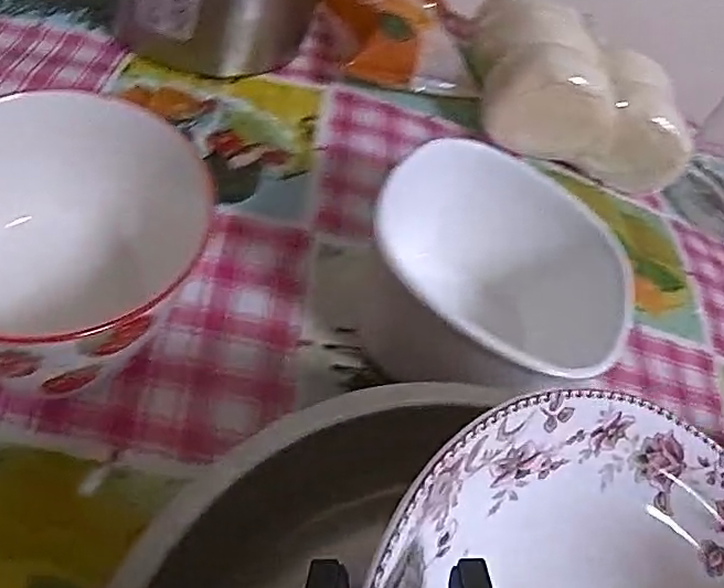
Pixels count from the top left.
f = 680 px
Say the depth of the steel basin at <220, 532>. That's 15.3 cm.
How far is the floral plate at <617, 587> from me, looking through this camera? About 16.4 cm from the camera.
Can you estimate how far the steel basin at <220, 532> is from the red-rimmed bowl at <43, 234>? approx 16.0 cm
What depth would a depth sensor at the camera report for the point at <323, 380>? Close to 26.4 cm.
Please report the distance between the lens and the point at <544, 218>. Around 29.8 cm.
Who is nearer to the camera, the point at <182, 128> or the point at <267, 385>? Looks like the point at <267, 385>.
